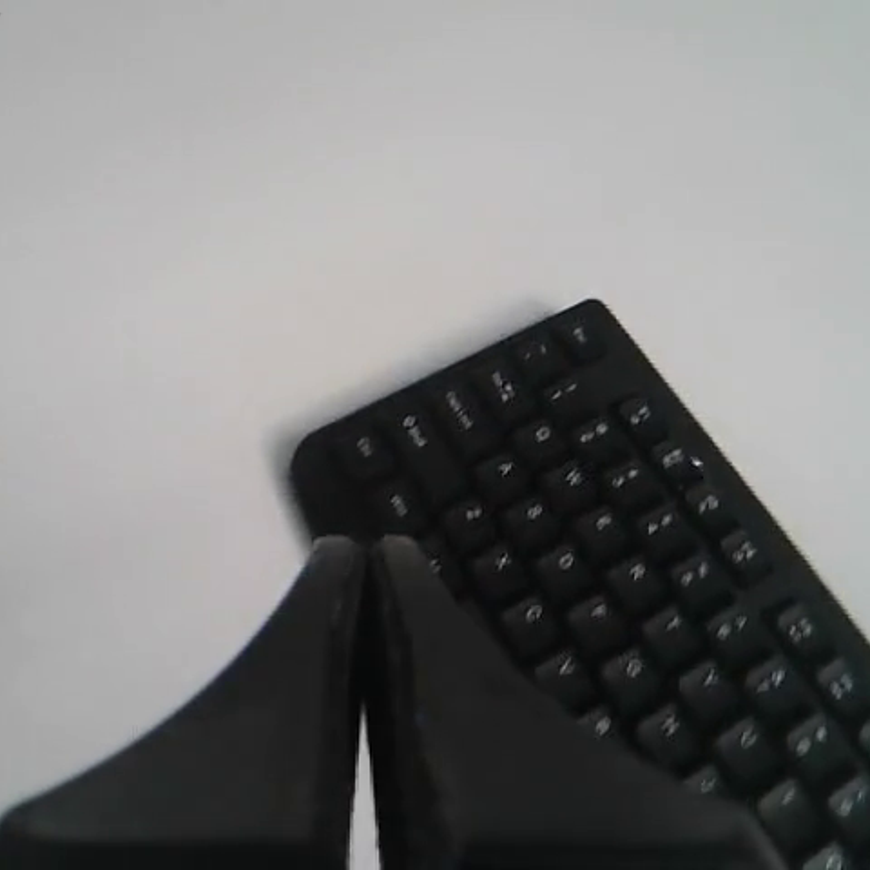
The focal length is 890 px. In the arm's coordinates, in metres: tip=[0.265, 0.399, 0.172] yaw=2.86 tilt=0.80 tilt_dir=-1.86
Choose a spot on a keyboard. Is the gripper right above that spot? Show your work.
Keyboard: pixel (570, 502)
Where the gripper would land: (337, 755)
Gap right in the image ~ 0.079 m
Gap up in the image ~ 0.081 m
Image right, in the arm's axes = (cos(yaw), sin(yaw)) = (cos(2.86), sin(2.86)) = (-0.961, 0.278)
Image up, in the arm's axes = (-sin(yaw), cos(yaw)) = (-0.278, -0.961)
Move = gap right * image right + gap up * image up = 0.079 * (-0.961, 0.278) + 0.081 * (-0.278, -0.961) = (-0.098, -0.056) m
New position = tip + move = (0.265, 0.399) + (-0.098, -0.056) = (0.167, 0.343) m
Length of the move = sqrt((-0.098)**2 + (-0.056)**2) = 0.113 m
Lined up (within 0.02 m)? 0.113 >= 0.02, so no
